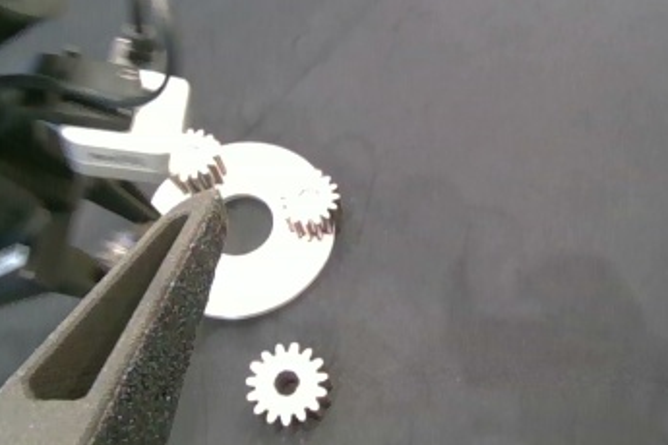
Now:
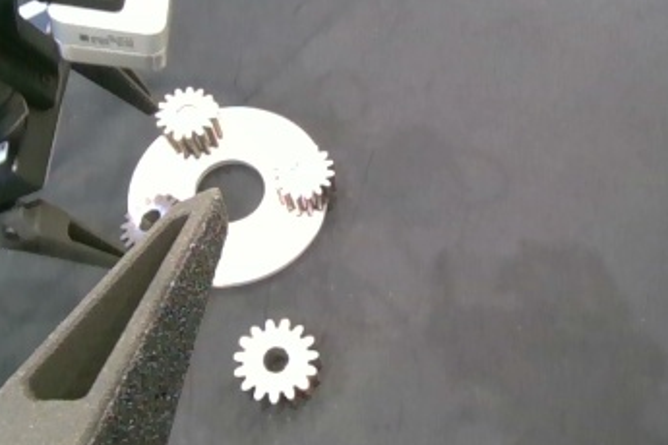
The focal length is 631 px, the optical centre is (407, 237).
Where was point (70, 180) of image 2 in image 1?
[84, 217]
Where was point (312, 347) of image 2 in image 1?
[322, 369]
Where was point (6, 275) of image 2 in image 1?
[26, 312]
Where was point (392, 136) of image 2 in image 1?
[392, 159]
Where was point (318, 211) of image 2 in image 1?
[327, 235]
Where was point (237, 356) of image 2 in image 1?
[249, 381]
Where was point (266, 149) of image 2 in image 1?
[270, 181]
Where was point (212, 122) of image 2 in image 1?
[215, 160]
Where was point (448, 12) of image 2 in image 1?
[442, 35]
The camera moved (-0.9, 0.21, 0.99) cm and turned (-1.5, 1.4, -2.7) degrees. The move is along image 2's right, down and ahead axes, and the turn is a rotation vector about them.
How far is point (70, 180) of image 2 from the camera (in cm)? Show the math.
Same point in image 1: (84, 217)
Lens distortion: small
Corrected for the turn = (84, 217) rotated by (1.5, -1.4, 2.7) degrees = (66, 184)
Disparity in x = 66 - 70 = -4 px, too small to triangulate
Estimated depth ≈ 44.9 cm
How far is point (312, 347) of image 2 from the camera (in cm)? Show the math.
Same point in image 1: (322, 369)
Lens distortion: small
Corrected for the turn = (322, 369) rotated by (1.5, -1.4, 2.7) degrees = (301, 348)
Disparity in x = 301 - 312 = -11 px
Pixels from centre = 301 - 407 = -106 px
Depth = (focal length · move right - pixels from centre · move ahead) / disparity = (631 · (-0.9) - (-106) · 0.99) / (-11) = (-567.9 - (-104.94)) / (-11) = -462.96 / (-11) = 42.1 cm
